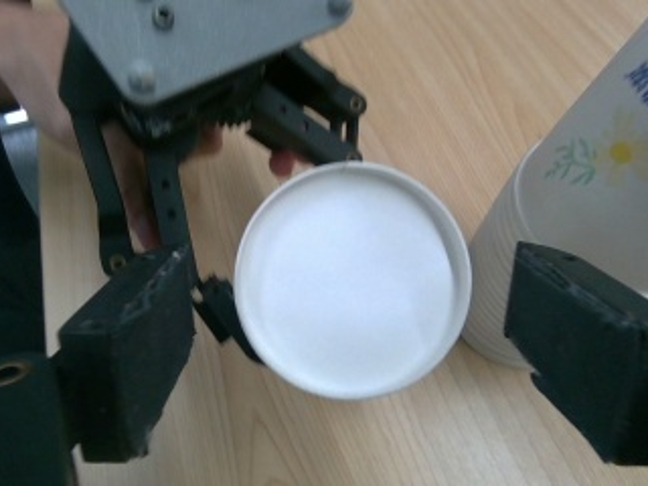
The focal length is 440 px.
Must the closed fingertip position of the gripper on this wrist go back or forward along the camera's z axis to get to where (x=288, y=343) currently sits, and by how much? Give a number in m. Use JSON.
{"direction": "forward", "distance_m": 0.034}

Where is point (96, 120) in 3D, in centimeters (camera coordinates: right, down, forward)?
(-7.5, -4.0, 14.2)

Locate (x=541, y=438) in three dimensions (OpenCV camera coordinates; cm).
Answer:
(10.4, 9.4, 21.3)

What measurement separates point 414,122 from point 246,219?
5.42 inches

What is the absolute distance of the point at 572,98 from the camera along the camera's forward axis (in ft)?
1.061

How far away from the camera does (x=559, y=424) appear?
0.216m

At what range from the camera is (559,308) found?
8.0 centimetres

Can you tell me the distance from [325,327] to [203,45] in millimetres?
93

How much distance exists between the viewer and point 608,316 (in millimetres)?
69

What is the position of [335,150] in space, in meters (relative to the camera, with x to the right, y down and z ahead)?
(0.004, -0.036, 0.172)

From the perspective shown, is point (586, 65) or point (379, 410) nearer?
point (379, 410)

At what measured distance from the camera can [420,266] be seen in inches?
6.07

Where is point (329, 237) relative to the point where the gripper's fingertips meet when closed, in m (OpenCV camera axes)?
(-0.004, -0.008, 0.042)

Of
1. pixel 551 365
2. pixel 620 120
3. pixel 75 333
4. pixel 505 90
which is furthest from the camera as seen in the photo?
pixel 505 90

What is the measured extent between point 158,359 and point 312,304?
0.077 metres

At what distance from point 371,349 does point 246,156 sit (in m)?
0.191

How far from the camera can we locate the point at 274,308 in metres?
0.149

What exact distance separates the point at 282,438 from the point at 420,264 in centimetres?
11.9

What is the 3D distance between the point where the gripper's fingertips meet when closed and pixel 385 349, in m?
0.048

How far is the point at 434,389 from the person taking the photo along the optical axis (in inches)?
8.83

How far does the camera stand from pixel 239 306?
0.146 meters

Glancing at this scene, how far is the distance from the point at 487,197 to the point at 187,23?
0.229 metres

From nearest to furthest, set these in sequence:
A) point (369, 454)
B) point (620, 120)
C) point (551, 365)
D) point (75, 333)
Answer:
point (75, 333)
point (551, 365)
point (620, 120)
point (369, 454)

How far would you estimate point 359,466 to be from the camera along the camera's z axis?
0.207 m

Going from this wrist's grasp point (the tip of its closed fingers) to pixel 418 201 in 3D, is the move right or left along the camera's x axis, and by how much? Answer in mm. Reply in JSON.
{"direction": "right", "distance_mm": 28}

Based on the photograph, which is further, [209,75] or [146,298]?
[209,75]

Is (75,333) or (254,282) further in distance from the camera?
(254,282)
